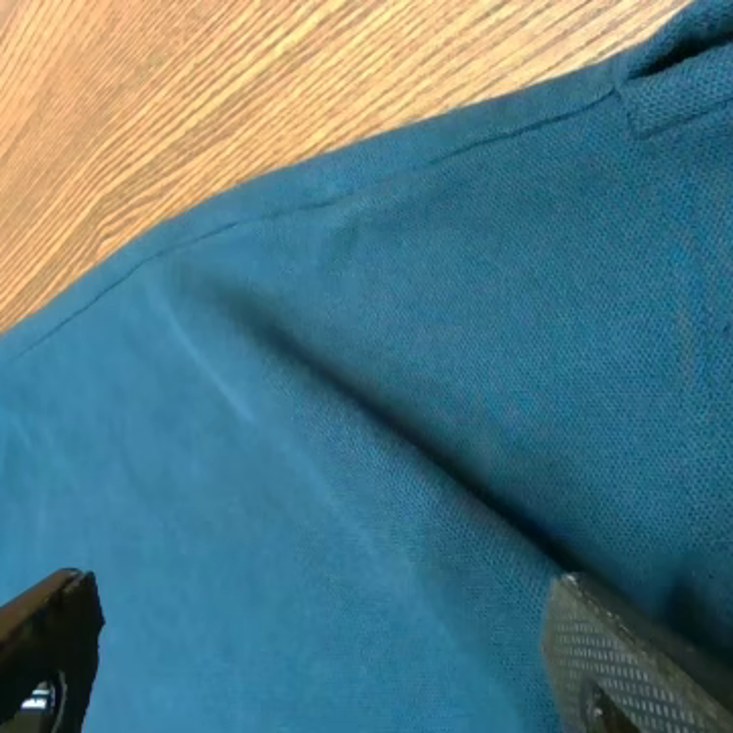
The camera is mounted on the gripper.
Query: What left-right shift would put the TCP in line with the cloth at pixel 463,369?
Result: Right 3.7 cm.
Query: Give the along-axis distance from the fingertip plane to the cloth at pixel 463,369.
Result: 8.3 cm.
